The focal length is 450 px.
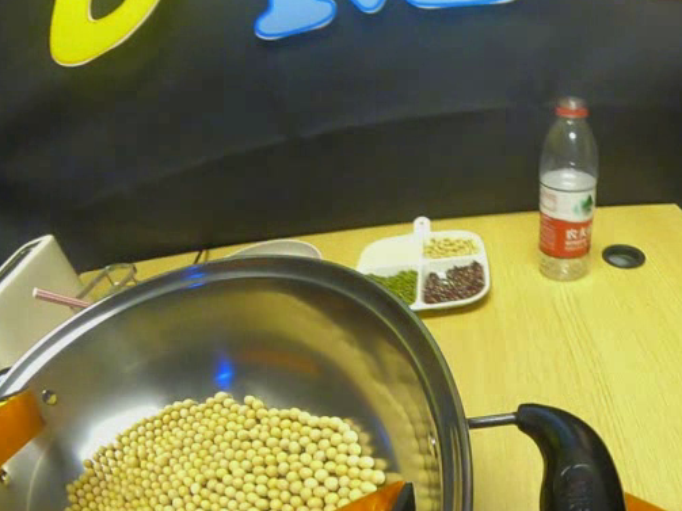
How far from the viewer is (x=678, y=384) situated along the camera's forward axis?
0.872 feet

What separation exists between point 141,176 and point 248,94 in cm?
25.9

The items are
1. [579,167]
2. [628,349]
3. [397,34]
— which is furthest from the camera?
[397,34]

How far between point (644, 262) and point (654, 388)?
0.219 metres

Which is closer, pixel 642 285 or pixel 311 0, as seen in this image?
pixel 642 285

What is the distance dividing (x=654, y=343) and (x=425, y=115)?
0.427m

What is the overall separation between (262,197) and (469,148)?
0.322 m

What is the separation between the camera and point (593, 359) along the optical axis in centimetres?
32.5

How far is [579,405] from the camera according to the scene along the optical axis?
0.942ft

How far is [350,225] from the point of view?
0.674m

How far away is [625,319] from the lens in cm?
35.5

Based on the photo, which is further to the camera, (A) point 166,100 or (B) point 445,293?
(A) point 166,100

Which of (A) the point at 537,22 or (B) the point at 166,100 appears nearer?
(A) the point at 537,22

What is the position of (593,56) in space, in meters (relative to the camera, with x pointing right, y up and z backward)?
(0.290, 0.307, -0.436)

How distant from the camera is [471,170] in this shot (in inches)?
22.75

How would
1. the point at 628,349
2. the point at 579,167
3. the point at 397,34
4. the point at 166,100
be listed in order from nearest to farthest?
the point at 628,349 < the point at 579,167 < the point at 397,34 < the point at 166,100

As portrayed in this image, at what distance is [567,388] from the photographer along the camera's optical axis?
1.009ft

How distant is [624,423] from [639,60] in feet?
1.652

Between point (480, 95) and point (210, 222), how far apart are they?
1.559 ft

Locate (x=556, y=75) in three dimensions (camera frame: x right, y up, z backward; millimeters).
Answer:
(252, 277, -469)

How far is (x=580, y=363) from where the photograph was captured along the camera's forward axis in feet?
1.071

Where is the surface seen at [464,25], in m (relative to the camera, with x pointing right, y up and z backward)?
(0.126, 0.338, -0.469)

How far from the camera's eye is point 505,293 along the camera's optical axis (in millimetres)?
447
